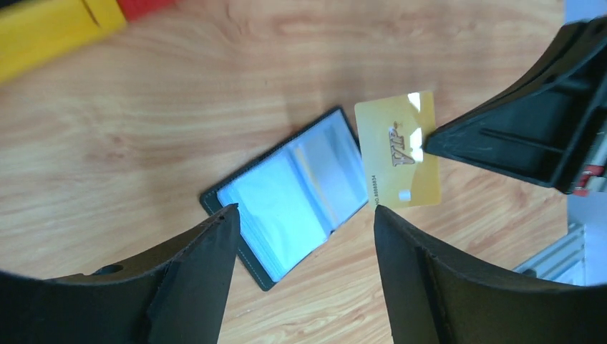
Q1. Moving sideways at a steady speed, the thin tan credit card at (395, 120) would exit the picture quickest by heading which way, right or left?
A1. right

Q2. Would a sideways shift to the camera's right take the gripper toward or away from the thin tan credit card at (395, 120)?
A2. toward

